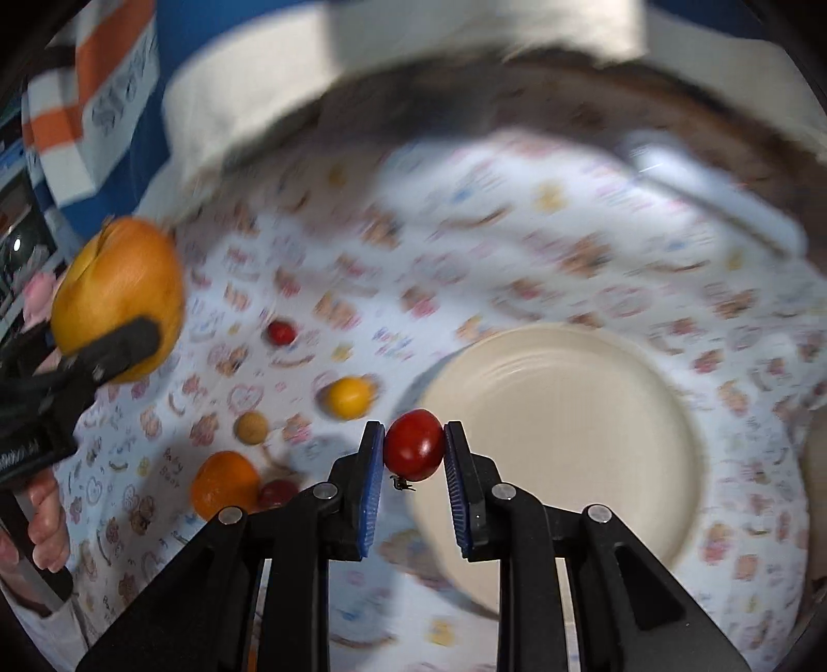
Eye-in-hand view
the small red cherry tomato at (414, 450) is the destination; in depth from the camera, the cream plate at (569, 429) goes closer
Relative to the cream plate at (569, 429), the small red cherry tomato at (414, 450) is on the left in the image.
For the cream plate at (569, 429) to get to the orange mandarin, it must be dragged across the image to the left.
